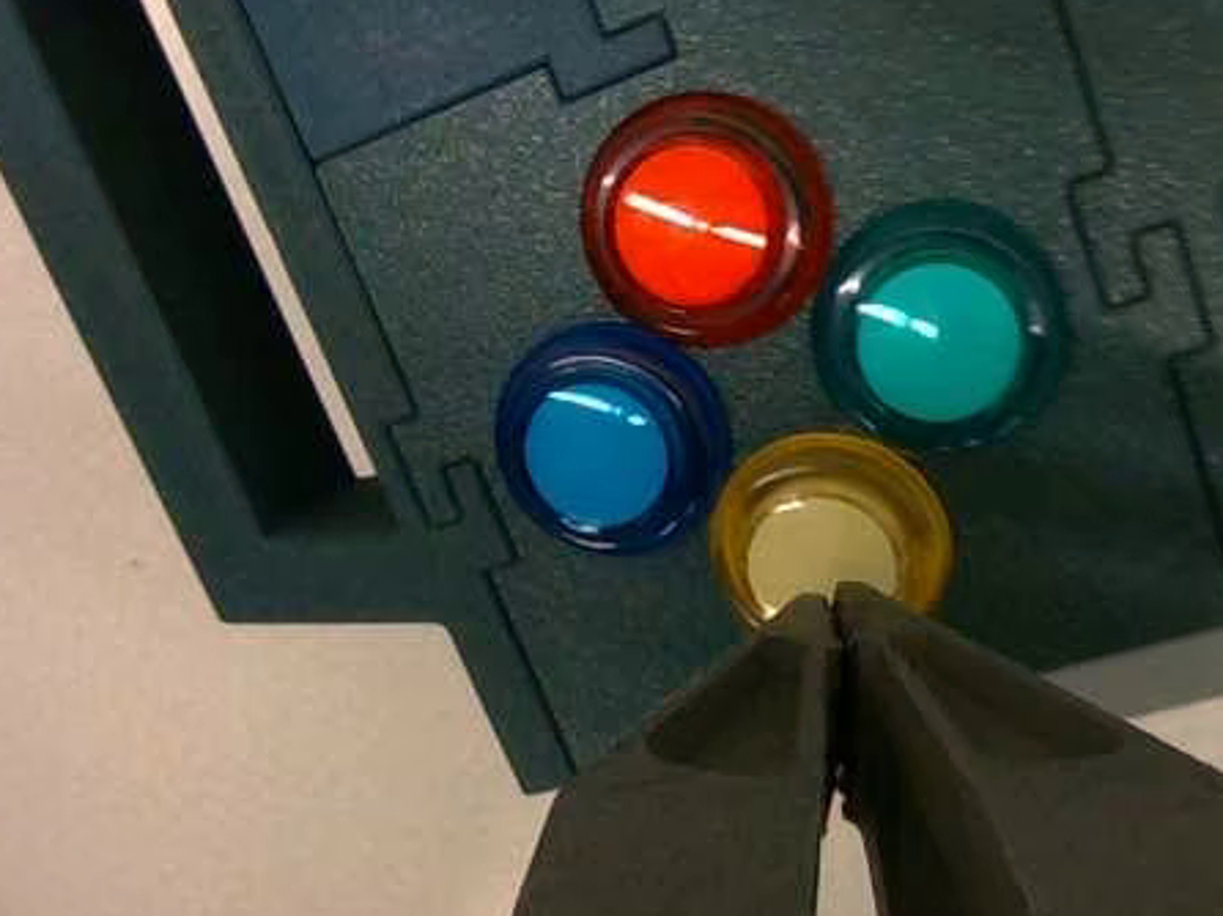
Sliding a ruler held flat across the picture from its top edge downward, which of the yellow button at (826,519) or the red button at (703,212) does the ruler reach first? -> the red button
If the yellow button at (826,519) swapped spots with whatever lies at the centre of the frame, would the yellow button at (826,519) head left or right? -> left
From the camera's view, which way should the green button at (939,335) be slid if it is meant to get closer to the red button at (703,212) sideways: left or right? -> left
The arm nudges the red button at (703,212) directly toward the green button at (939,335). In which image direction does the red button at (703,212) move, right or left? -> right
